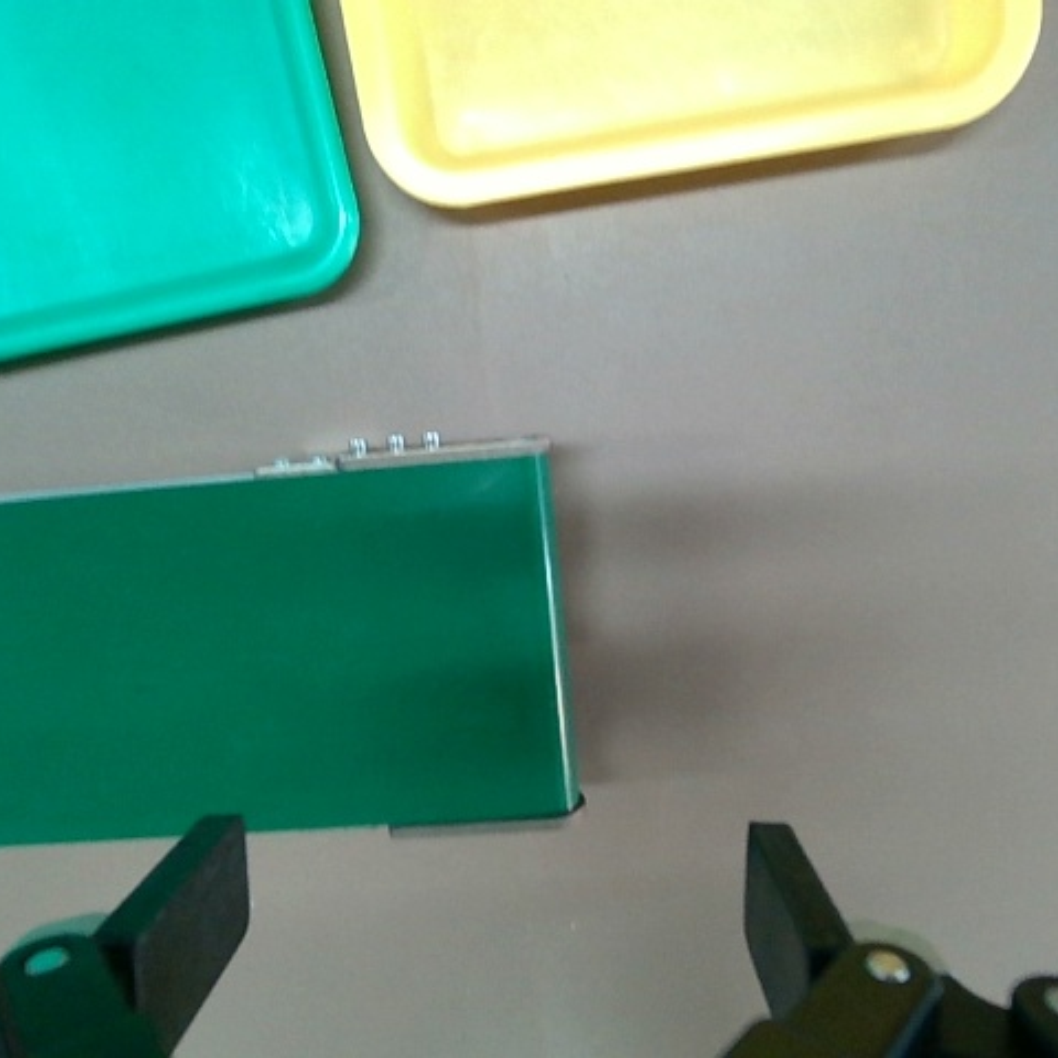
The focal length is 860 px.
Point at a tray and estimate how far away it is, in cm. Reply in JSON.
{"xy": [494, 100], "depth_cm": 36.0}
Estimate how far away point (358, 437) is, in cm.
39.4
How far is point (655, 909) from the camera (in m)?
0.438
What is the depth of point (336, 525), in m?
0.331
